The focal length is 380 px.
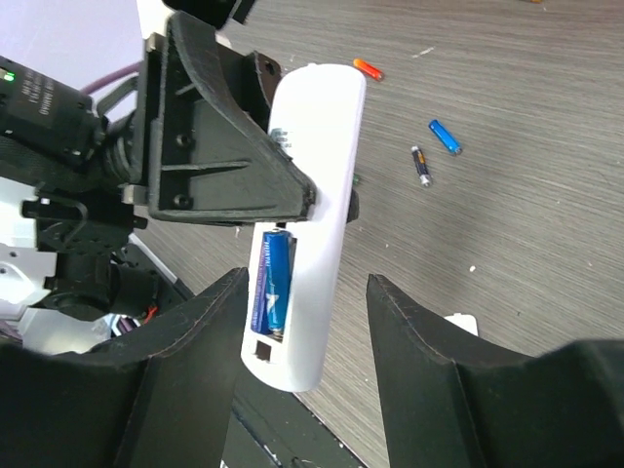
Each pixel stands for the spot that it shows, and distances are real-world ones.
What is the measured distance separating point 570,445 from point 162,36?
220 mm

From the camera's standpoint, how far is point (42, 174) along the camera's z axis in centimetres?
22.5

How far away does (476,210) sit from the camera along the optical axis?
0.330 m

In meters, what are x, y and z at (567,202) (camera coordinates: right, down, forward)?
(0.198, -0.024, 0.295)

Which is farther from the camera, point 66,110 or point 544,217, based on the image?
point 544,217

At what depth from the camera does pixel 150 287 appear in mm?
494

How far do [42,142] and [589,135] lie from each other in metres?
0.383

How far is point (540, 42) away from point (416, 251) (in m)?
0.218

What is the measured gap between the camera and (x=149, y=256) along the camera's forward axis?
1.807 feet

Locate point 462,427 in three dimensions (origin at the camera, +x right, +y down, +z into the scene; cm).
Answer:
(2.4, 3.1, 6.1)

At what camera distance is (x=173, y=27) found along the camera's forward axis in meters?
0.177

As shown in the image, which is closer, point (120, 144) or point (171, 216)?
point (171, 216)

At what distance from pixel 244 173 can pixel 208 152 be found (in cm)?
2.9

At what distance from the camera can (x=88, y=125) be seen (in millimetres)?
227

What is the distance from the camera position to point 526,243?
0.992 ft

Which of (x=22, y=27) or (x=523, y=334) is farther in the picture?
(x=22, y=27)

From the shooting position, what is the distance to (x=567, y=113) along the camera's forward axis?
31.2cm

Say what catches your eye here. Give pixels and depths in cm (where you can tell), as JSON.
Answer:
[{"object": "dark battery", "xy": [420, 166], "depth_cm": 35.8}, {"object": "remote control", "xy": [327, 175], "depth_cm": 15.5}, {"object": "orange-red battery", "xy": [368, 68]}, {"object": "loose blue battery", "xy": [446, 137], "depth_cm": 35.1}]
